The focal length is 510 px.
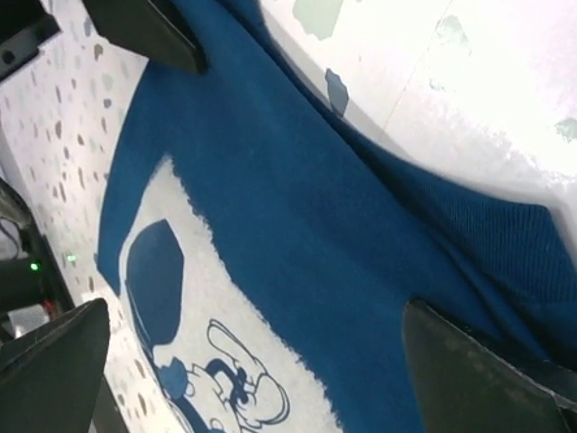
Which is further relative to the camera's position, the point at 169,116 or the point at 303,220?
the point at 169,116

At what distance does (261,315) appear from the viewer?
20.1 cm

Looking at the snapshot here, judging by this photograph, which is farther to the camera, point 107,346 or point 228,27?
point 228,27

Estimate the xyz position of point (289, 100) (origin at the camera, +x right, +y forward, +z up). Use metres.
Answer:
(0.000, 0.175, 0.039)

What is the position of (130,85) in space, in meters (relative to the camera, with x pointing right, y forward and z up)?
(-0.095, 0.306, 0.078)

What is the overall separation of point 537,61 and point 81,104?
35.2 cm

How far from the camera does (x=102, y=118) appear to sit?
1.176 feet

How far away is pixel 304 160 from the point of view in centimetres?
16.9

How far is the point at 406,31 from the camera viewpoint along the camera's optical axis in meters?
0.14

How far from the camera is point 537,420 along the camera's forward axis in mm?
79

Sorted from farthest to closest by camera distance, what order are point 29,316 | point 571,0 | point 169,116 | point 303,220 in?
point 29,316, point 169,116, point 303,220, point 571,0

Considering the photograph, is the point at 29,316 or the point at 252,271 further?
the point at 29,316

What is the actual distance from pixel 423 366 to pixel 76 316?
0.09m

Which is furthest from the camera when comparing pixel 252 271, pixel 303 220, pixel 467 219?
pixel 252 271

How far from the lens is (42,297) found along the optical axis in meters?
0.59

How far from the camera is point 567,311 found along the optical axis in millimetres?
119

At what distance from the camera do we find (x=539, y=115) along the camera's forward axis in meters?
0.12

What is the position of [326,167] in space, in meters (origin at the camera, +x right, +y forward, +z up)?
(0.012, 0.164, 0.015)

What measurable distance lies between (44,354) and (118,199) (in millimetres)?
204

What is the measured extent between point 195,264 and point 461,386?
149 millimetres

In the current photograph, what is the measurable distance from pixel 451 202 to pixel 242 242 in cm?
8.5

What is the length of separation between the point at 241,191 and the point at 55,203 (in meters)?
0.41

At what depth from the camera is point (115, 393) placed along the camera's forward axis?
1.606 feet
